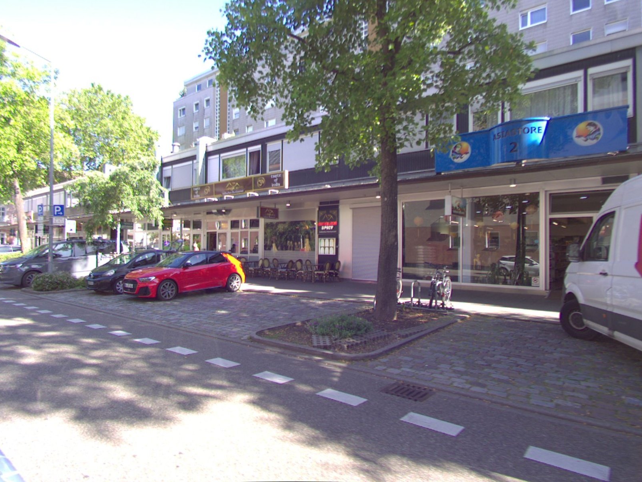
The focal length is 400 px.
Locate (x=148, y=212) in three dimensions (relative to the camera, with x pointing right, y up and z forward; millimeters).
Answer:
(-7591, 1211, 17132)

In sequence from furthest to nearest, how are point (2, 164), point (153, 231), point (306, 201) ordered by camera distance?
1. point (153, 231)
2. point (2, 164)
3. point (306, 201)

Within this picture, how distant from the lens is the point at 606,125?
389 inches

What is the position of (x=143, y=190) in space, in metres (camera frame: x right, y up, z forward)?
(-7.88, 2.15, 17.23)

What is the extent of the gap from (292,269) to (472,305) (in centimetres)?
905

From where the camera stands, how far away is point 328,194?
51.0 ft

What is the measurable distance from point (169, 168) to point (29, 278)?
1173cm

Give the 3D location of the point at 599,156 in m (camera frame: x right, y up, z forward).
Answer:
(6.58, 1.95, 9.96)

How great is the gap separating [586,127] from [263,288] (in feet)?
34.5

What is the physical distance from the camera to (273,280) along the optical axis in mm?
17508

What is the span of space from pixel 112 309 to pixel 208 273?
3.18m

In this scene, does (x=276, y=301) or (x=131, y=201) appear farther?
(x=131, y=201)

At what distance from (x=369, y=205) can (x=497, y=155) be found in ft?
18.9

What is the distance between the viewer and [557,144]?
10454 millimetres

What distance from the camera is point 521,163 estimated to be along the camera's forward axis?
11.0 m

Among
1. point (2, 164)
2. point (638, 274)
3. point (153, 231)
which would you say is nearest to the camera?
point (638, 274)

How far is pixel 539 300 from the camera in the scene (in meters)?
11.2

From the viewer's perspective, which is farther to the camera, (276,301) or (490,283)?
(490,283)

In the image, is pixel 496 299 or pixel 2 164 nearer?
pixel 496 299

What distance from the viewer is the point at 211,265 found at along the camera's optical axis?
509 inches

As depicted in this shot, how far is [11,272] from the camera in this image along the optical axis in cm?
1471

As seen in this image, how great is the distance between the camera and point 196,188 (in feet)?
64.8

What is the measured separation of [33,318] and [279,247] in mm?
12424
